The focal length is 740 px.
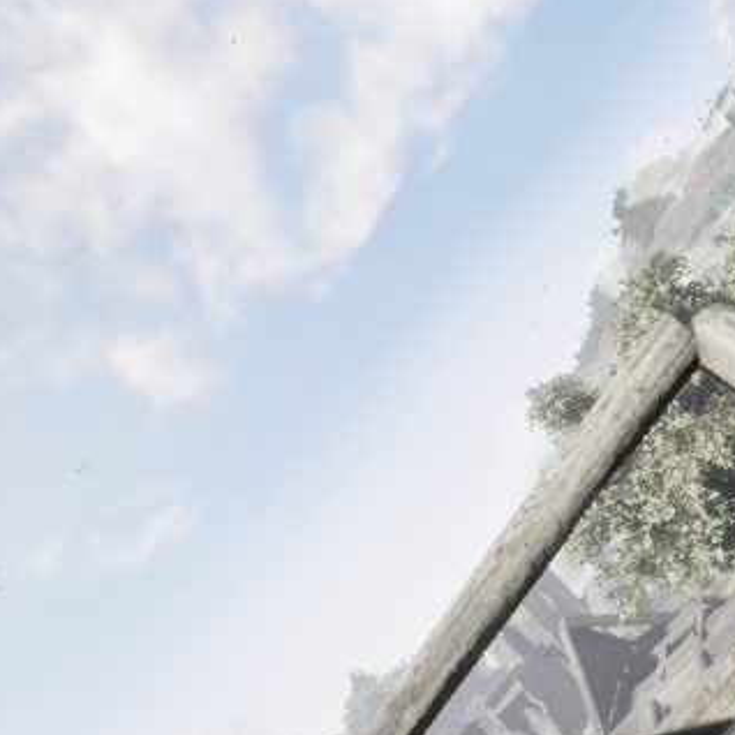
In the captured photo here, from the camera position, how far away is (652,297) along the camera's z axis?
1649 cm

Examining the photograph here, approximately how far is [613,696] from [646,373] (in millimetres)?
25687

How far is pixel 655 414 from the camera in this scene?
5.16 m

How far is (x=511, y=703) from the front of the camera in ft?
187

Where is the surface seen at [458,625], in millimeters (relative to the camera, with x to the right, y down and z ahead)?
(797, 2073, 5930)

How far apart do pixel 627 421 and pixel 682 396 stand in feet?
42.3

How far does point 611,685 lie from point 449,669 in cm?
2481

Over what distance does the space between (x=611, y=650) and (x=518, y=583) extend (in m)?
27.4

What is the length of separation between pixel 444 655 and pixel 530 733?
5738 cm

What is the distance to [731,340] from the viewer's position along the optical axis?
4.50 m

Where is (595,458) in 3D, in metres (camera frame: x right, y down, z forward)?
(1.74, 0.69, 5.31)

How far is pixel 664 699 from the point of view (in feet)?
72.8

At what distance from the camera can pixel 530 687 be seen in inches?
2156

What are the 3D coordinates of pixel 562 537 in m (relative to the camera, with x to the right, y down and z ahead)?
(1.56, 1.32, 5.56)

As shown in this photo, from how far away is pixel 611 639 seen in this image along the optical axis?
98.9 ft

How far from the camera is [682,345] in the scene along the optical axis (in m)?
4.96

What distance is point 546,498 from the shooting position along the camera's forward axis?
18.2 ft
